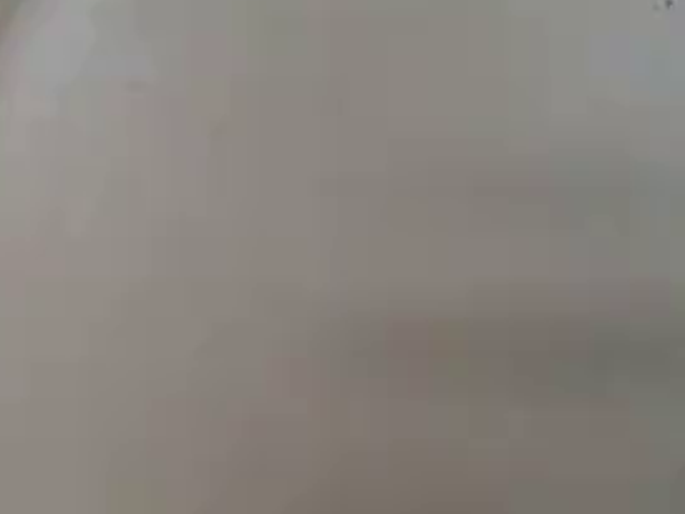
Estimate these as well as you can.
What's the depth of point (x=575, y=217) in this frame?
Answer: About 22.6 in from the camera.
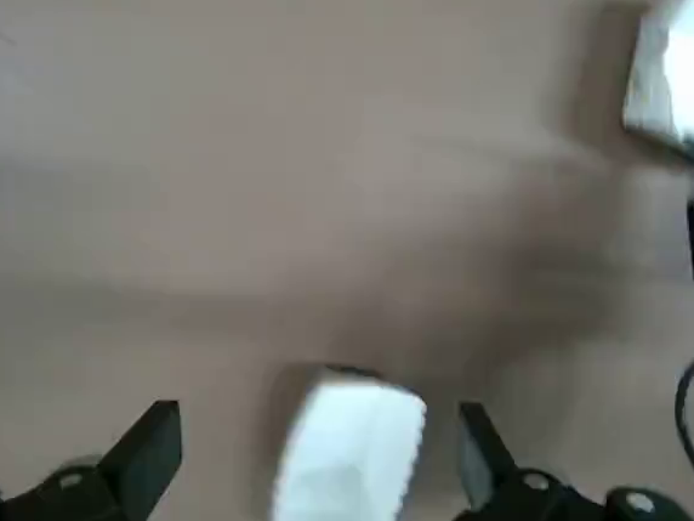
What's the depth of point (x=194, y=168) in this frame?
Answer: About 11.8 in from the camera.
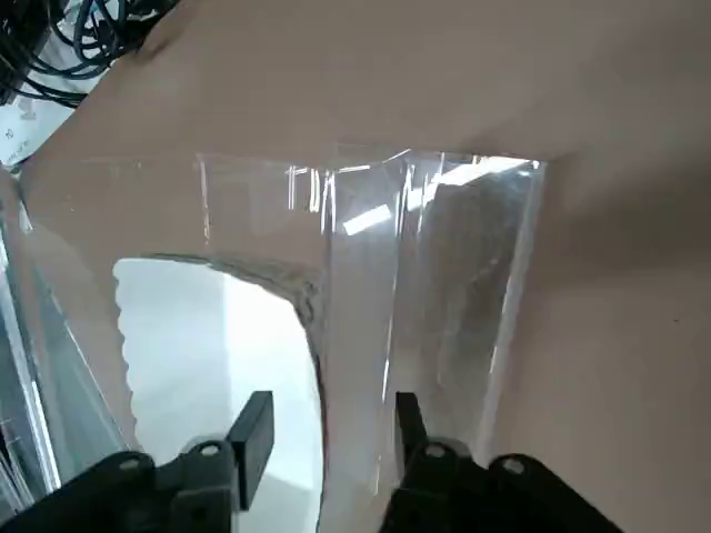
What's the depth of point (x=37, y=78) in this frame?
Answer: About 19.1 in from the camera.
